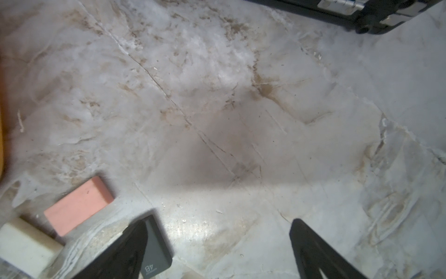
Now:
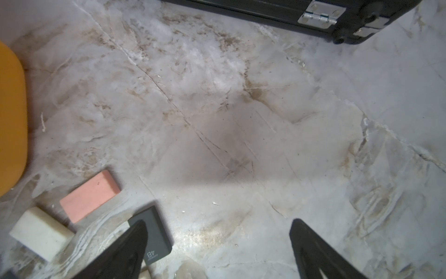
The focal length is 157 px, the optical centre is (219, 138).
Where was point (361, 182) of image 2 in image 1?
[376, 188]
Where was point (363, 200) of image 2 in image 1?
[377, 206]
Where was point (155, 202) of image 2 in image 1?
[152, 211]
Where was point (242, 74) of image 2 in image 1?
[251, 67]
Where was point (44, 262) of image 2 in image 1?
[31, 277]
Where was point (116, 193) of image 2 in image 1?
[108, 202]
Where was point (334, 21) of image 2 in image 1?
[361, 6]
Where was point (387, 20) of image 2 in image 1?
[424, 6]
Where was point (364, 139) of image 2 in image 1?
[382, 142]
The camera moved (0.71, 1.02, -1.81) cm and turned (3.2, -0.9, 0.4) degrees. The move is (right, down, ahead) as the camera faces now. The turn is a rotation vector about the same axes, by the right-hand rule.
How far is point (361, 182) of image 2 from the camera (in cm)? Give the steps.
Match in image 1: (376, 188)
Lens distortion: small
With the camera's turn undone = (376, 188) rotated by (-3.2, 0.9, -0.4) degrees = (385, 198)
Disparity in x = 385 − 361 = 24 px
Pixels from centre = 385 − 219 = 166 px
Depth = (focal length × move right − pixels from centre × move ahead) / disparity = (157 × 0.71 − 166 × (-1.81)) / 24 = (111.47 − (-300.46)) / 24 = 411.93 / 24 = 17.2 cm
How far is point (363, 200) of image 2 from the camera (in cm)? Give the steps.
Match in image 1: (377, 206)
Lens distortion: small, but non-square pixels can throw off triangulation
Estimated depth ≈ 17.6 cm
